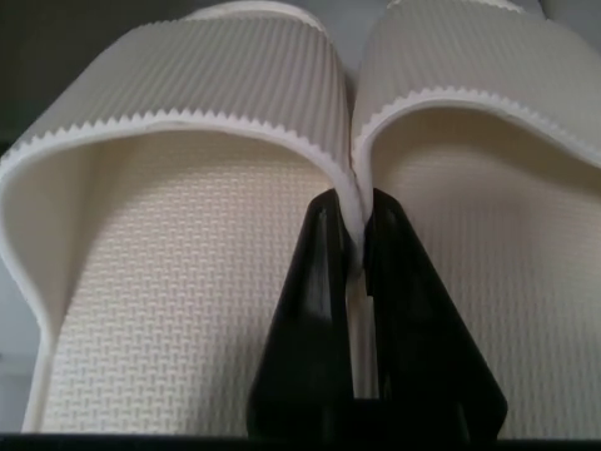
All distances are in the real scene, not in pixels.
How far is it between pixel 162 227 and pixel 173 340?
3.5 cm

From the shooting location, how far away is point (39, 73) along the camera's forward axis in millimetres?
228

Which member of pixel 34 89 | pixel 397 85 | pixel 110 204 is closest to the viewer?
pixel 397 85

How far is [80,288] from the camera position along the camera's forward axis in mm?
126

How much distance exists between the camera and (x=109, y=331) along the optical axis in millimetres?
119

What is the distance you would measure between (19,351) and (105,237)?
0.747 ft

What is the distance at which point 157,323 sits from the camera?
116mm

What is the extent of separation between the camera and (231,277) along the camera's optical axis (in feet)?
0.375

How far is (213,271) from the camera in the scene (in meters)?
0.118

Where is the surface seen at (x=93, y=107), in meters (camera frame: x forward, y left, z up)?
(0.095, 0.047, 0.027)

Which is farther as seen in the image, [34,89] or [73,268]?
[34,89]

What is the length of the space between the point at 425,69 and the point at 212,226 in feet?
0.237

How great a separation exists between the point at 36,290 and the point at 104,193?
3.5 cm

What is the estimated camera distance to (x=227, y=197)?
123mm

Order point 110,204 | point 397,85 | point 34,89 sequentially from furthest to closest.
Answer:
point 34,89 > point 110,204 > point 397,85

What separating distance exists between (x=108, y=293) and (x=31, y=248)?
0.076ft

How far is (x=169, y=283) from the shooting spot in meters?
0.121

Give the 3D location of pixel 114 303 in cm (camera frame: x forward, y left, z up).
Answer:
(12.3, 5.4, -2.3)

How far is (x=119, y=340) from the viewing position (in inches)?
4.59

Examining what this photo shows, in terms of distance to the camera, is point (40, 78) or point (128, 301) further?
point (40, 78)

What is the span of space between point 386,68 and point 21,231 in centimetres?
10.4

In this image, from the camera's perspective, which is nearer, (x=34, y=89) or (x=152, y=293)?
(x=152, y=293)

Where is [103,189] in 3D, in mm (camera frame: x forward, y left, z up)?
(134, 63, 11)
